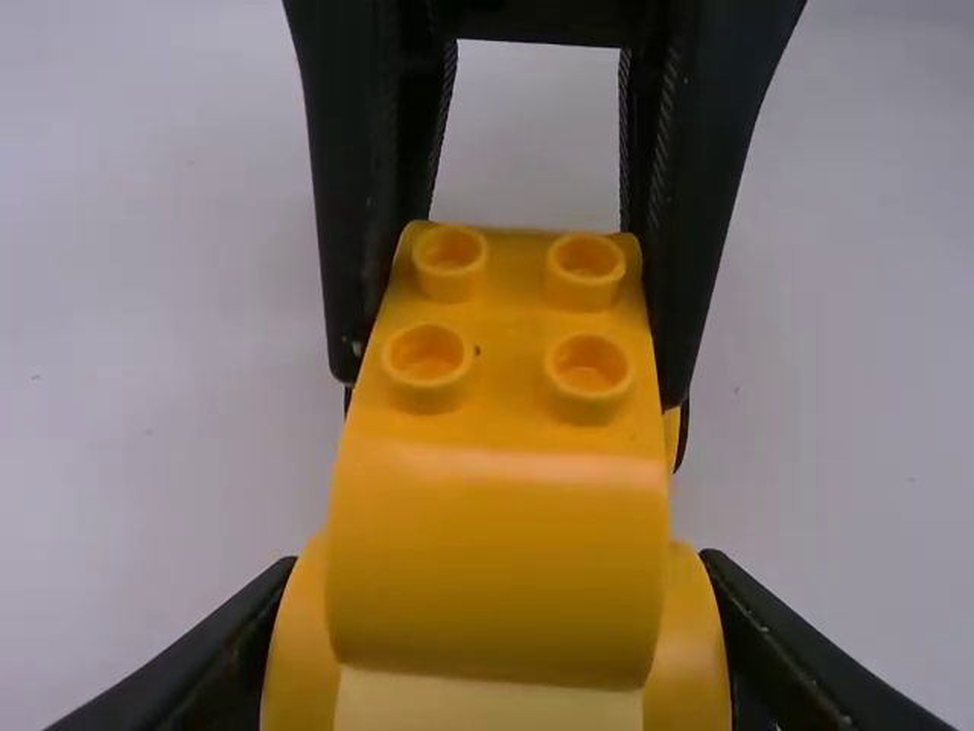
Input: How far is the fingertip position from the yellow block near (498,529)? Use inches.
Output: 1.6
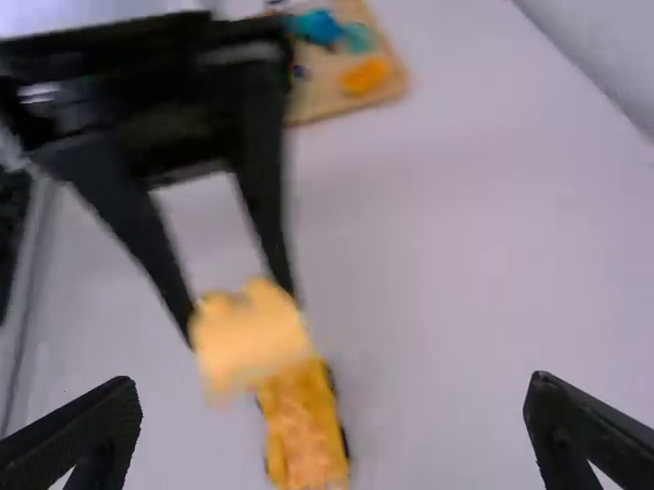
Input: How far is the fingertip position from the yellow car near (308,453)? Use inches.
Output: 8.3
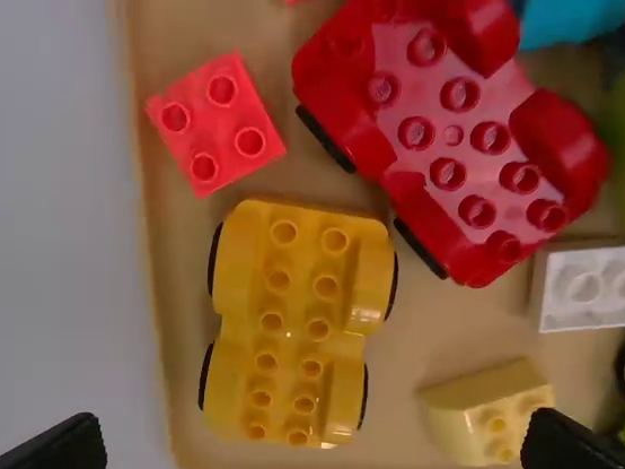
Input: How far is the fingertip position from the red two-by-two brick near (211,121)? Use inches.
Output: 3.7
